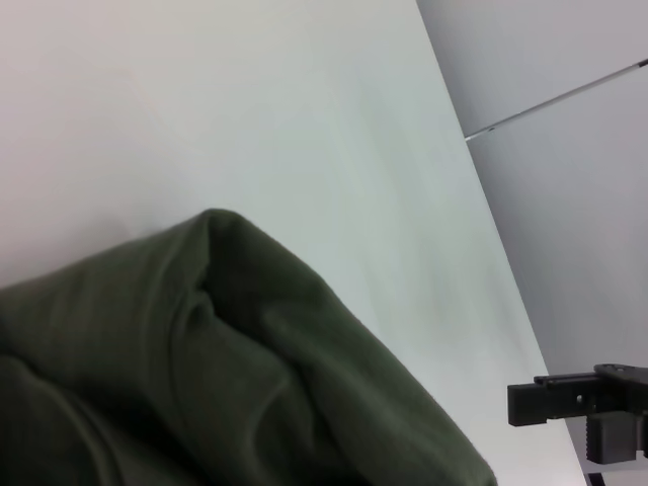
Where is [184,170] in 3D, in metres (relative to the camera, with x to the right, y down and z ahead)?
(-0.066, -0.038, 0.306)

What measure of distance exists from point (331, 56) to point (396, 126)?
8.4cm

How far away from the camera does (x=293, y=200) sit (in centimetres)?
36.7

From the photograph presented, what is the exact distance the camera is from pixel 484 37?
1.989 feet

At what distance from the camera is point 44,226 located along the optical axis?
0.788 feet

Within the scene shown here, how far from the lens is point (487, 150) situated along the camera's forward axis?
0.628m

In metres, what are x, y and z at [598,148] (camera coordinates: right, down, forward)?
(0.258, -0.090, 0.571)

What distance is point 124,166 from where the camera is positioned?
0.913 ft

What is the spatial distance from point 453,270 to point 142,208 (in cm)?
30.1

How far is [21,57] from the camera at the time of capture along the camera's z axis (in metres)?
0.254

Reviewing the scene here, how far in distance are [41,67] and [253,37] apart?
155 mm

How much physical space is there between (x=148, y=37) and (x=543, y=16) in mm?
406

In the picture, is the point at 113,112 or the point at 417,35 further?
the point at 417,35

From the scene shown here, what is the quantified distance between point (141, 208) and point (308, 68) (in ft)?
0.634

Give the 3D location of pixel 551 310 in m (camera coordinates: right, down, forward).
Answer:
(0.236, 0.065, 0.628)

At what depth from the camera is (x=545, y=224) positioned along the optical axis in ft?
2.009

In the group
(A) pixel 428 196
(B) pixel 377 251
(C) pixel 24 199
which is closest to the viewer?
(C) pixel 24 199

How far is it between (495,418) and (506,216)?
22.5 centimetres

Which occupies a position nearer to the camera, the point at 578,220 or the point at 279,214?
the point at 279,214

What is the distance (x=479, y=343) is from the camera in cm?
50.7

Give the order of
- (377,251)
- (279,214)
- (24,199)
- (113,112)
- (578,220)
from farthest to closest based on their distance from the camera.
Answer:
(578,220)
(377,251)
(279,214)
(113,112)
(24,199)

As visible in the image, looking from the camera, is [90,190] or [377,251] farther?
[377,251]

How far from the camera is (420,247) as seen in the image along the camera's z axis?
1.560 ft
